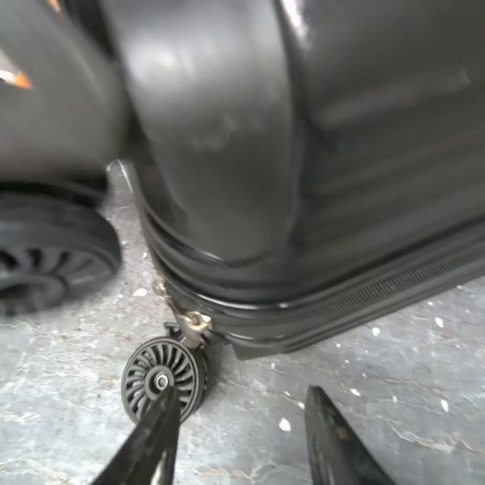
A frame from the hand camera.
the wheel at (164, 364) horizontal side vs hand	left
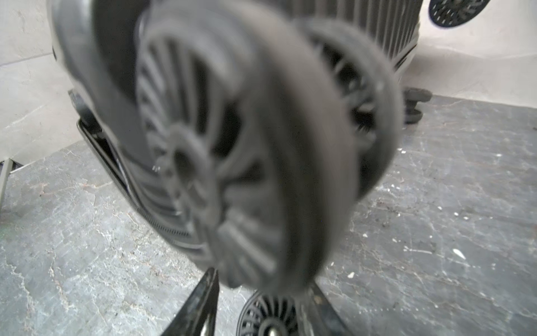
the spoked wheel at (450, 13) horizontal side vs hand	right
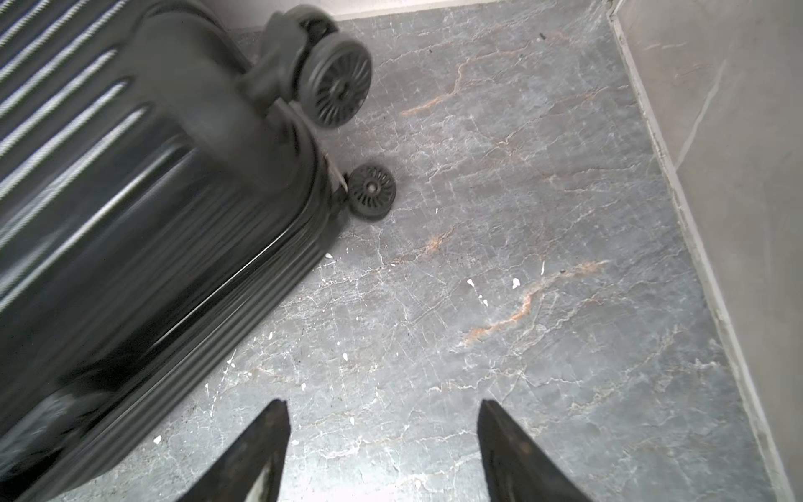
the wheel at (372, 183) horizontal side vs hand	left
